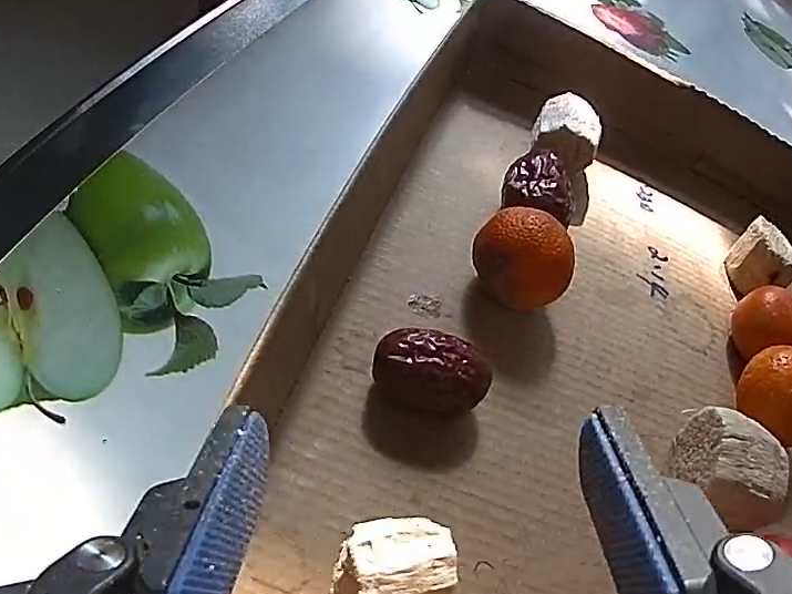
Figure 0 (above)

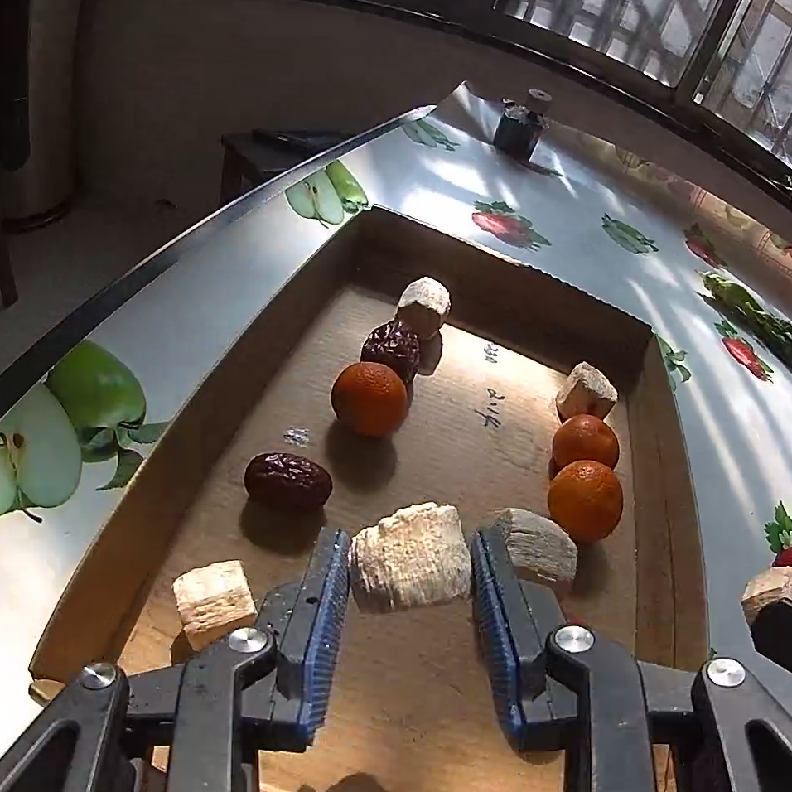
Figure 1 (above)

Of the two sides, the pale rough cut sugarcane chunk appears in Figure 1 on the left.
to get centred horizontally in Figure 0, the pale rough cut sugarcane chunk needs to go left.
